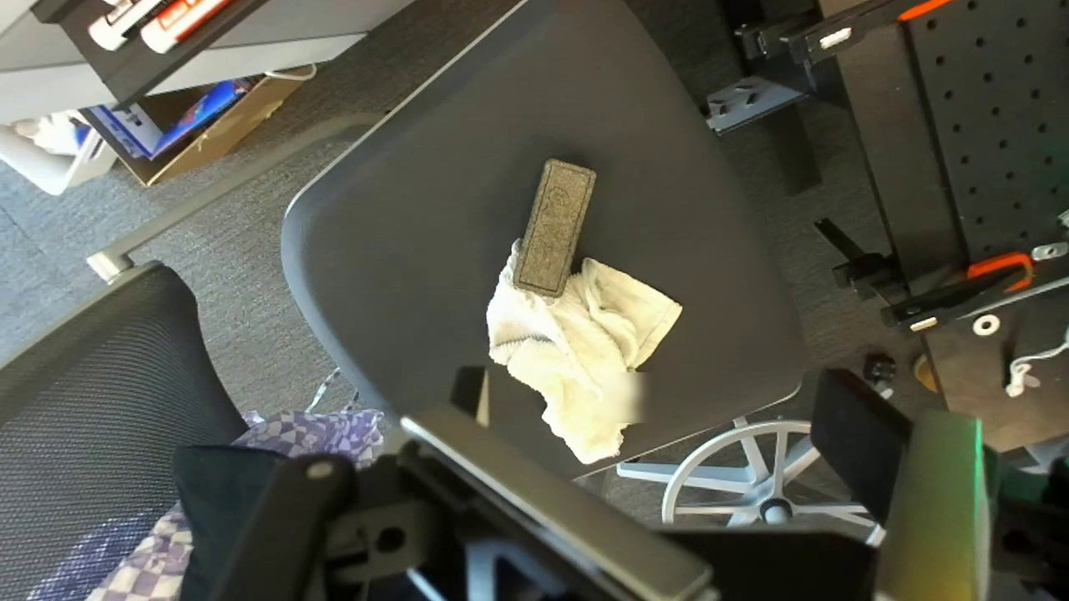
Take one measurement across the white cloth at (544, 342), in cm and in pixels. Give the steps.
True size: about 16.4 cm
Endpoints: (487, 318), (636, 381)
Apparent size = sqrt((636 - 487)^2 + (381 - 318)^2) = 162 px
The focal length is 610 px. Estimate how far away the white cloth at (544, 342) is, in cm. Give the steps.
Distance = focal length * true size / apparent size = 610 * 16.4 / 162 = 61.8 cm
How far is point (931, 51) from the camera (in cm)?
41.7
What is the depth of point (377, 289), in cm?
67.7
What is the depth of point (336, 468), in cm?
10.2
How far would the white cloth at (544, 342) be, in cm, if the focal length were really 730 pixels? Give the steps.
Distance = focal length * true size / apparent size = 730 * 16.4 / 162 = 73.9 cm
